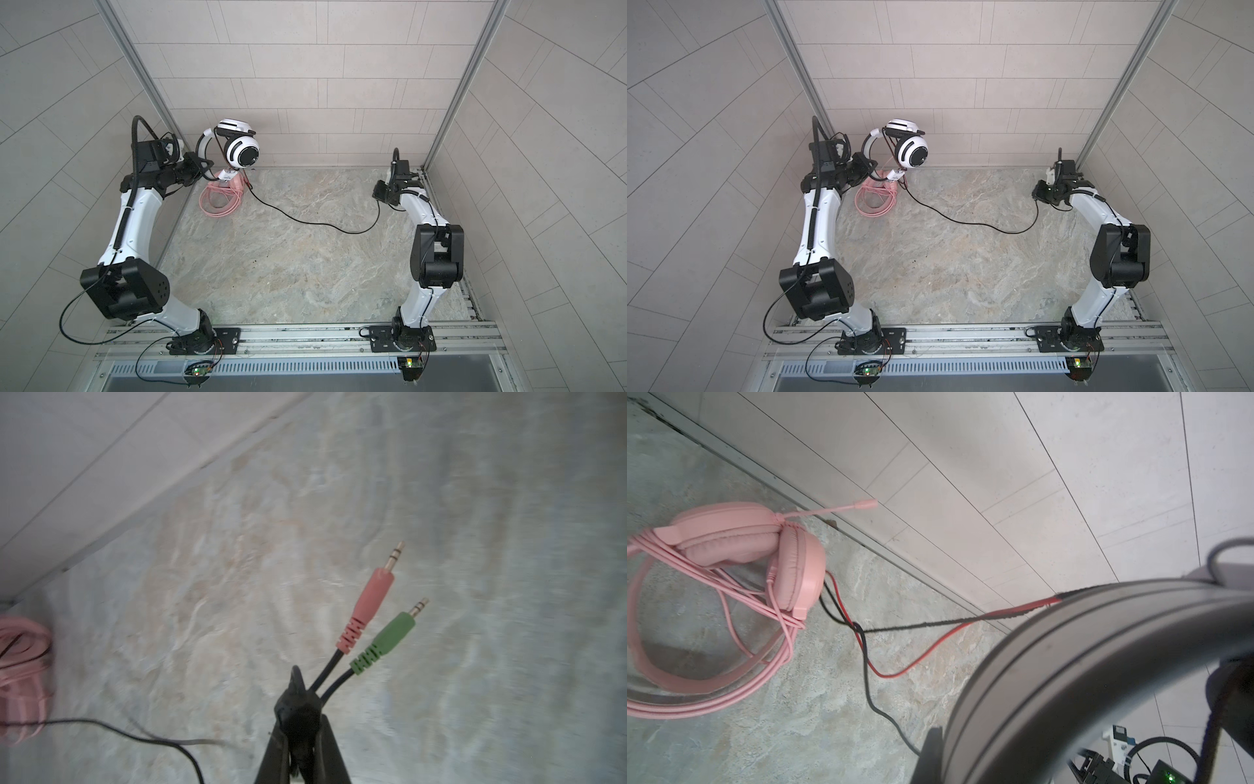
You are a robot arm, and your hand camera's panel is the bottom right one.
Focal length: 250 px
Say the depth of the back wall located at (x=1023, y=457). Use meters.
0.348
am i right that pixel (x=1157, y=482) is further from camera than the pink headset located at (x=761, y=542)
Yes.
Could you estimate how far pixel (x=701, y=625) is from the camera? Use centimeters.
28.7
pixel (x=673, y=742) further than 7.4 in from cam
Yes.
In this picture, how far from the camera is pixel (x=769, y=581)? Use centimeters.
28.8
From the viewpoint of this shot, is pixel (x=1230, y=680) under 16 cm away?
Yes.
